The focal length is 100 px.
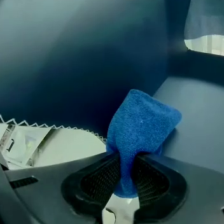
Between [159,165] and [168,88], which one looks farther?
[168,88]

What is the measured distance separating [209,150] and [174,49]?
23.8cm

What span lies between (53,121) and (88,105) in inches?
1.97

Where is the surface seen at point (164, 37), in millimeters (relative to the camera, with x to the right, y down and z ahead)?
(111, -165, 155)

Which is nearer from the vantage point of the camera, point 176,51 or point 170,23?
point 170,23

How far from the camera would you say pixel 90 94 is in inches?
5.12

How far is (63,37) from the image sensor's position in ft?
0.28

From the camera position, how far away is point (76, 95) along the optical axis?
121mm

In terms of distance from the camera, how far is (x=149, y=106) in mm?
115

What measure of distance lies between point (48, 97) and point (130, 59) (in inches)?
5.08

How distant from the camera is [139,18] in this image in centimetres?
11.8

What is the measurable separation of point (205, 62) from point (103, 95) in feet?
0.91

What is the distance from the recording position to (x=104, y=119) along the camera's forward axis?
0.16m

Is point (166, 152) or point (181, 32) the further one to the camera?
point (181, 32)

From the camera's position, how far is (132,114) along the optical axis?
0.11m

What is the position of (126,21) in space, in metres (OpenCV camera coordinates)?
(0.017, -0.139, 0.112)

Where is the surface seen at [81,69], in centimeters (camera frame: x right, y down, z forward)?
(-3.9, -5.2, 11.2)

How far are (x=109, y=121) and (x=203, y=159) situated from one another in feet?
0.51

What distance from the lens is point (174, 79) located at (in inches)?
7.45

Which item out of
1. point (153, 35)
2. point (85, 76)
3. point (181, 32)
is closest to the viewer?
point (85, 76)

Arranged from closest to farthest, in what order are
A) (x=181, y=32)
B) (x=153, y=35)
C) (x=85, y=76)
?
(x=85, y=76) → (x=153, y=35) → (x=181, y=32)

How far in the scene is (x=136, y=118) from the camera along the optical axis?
107 mm

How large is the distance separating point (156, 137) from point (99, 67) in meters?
0.12
